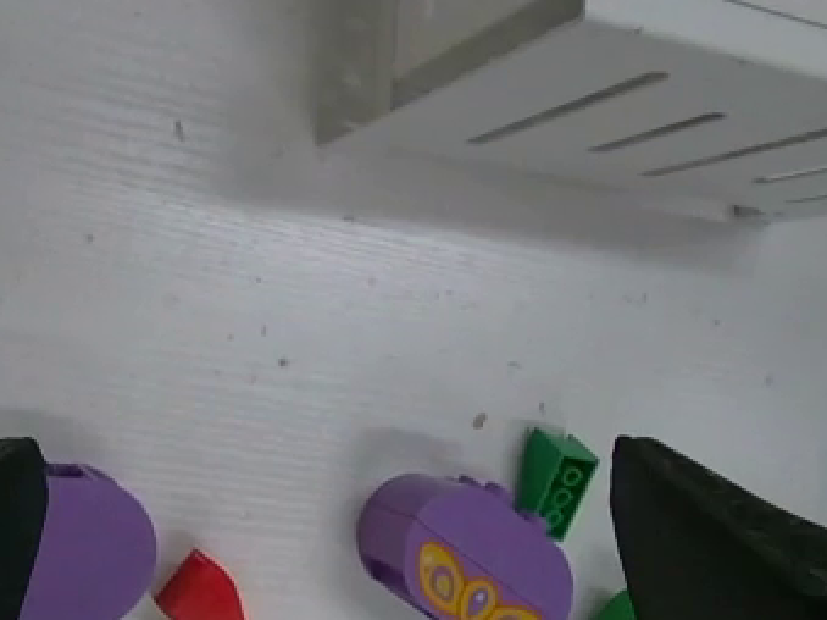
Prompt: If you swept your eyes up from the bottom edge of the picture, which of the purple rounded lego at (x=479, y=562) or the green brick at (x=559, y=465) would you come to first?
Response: the purple rounded lego

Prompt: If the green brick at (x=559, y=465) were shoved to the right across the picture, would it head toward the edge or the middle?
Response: the edge

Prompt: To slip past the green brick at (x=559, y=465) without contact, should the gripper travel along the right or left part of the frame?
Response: left

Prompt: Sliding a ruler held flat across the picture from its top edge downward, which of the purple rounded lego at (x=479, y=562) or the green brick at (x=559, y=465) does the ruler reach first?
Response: the green brick

